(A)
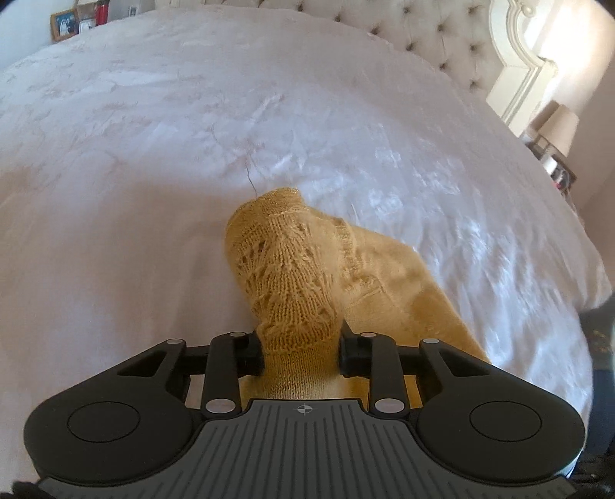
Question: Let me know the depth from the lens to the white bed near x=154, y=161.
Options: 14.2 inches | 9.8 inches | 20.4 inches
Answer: 9.8 inches

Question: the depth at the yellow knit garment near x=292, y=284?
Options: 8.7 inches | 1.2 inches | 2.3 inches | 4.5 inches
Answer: 4.5 inches

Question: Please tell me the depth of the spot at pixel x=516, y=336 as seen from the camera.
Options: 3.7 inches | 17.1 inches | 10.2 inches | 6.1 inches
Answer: 10.2 inches

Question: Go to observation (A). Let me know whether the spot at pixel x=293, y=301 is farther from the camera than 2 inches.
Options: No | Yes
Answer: Yes

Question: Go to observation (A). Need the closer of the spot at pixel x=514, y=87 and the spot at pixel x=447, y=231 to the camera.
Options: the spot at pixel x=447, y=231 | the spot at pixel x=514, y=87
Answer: the spot at pixel x=447, y=231

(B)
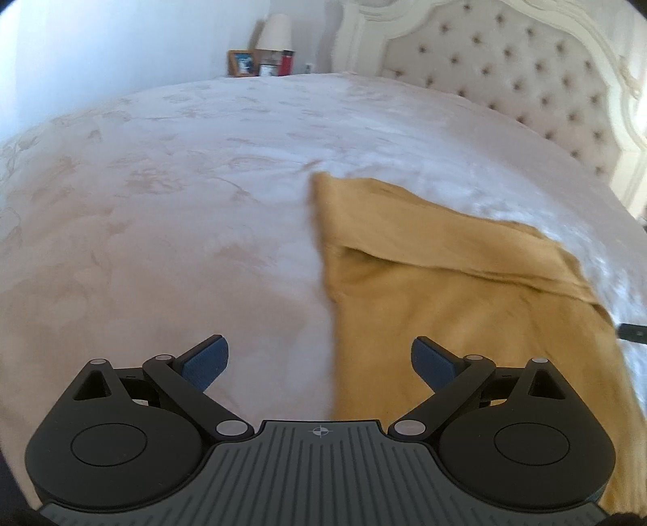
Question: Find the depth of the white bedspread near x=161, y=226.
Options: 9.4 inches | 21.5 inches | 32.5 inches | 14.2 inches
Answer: 9.4 inches

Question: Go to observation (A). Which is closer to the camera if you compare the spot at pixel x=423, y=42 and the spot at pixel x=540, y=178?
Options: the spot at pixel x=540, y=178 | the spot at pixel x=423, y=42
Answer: the spot at pixel x=540, y=178

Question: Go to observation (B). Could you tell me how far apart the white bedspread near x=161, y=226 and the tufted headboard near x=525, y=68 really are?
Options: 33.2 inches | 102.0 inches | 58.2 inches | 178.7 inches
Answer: 58.2 inches

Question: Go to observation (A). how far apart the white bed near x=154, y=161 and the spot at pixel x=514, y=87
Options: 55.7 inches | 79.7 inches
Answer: 55.7 inches

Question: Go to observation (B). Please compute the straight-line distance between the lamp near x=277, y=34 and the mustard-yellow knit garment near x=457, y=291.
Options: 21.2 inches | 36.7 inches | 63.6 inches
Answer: 63.6 inches

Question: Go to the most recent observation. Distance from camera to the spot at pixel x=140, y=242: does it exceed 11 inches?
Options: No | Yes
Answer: No

